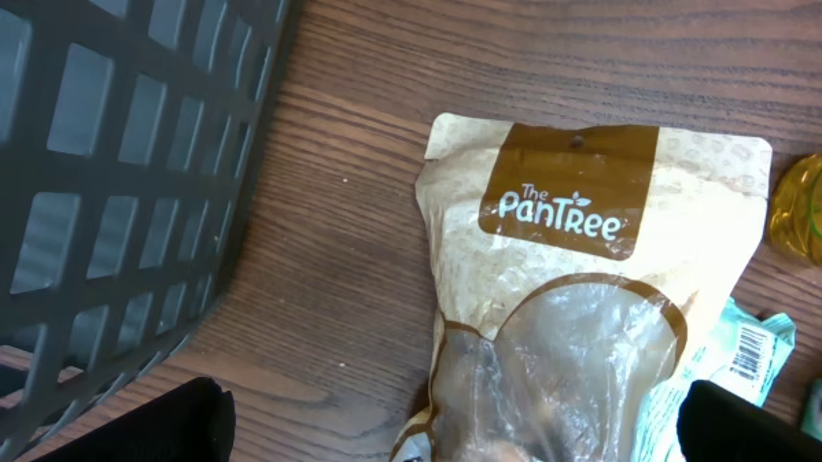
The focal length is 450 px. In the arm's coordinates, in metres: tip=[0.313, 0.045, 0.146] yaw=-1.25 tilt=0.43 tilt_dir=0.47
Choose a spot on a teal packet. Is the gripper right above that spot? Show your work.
Teal packet: at (738, 361)
Spot straight below the gripper: (455, 313)
Offset right in the picture ≈ 0.139 m
Offset up in the picture ≈ -0.023 m
Picture right, in the arm's axes = (cos(yaw), sin(yaw)) = (cos(-1.25), sin(-1.25)) = (0.315, -0.949)
Picture up, in the arm's axes = (-sin(yaw), cos(yaw)) = (0.949, 0.315)
Move = offset right × picture right + offset up × picture up = 0.139 × (0.315, -0.949) + (-0.023) × (0.949, 0.315) = (0.022, -0.139) m
New position = tip + move = (0.313, 0.045) + (0.022, -0.139) = (0.335, -0.094) m
Distance to move = √(0.022² + (-0.139)²) = 0.141 m
Lined up (within 0.02 m)? 0.141 ≥ 0.02, so no
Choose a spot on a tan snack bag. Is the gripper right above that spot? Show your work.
Tan snack bag: at (596, 221)
Spot straight below the gripper: (455, 313)
Offset right in the picture ≈ 0.061 m
Offset up in the picture ≈ 0.043 m
Picture right, in the arm's axes = (cos(yaw), sin(yaw)) = (cos(-1.25), sin(-1.25)) = (0.315, -0.949)
Picture up, in the arm's axes = (-sin(yaw), cos(yaw)) = (0.949, 0.315)
Move = offset right × picture right + offset up × picture up = 0.061 × (0.315, -0.949) + 0.043 × (0.949, 0.315) = (0.060, -0.044) m
New position = tip + move = (0.313, 0.045) + (0.060, -0.044) = (0.373, 0.001) m
Distance to move = √(0.060² + (-0.044)²) = 0.074 m
Lined up (within 0.02 m)? 0.074 ≥ 0.02, so no
